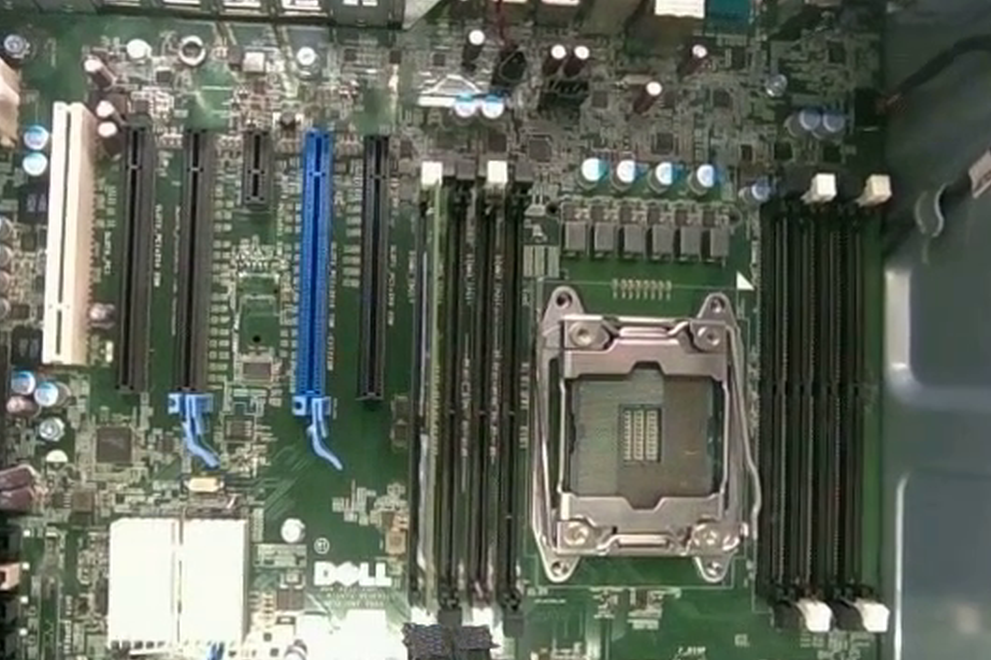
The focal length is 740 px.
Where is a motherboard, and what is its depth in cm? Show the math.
Location: (442, 320)
Opposite edges: (9, 413), (876, 407)
Apparent span = √((876 − 9)² + (413 − 407)²) = 867 px
Real span ≈ 30.4 cm
Depth = focal length × real span ÷ apparent span = 740 × 30.4 ÷ 867 = 25.9 cm
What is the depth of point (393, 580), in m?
0.256
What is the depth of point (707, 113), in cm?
26.7
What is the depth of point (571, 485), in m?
0.257
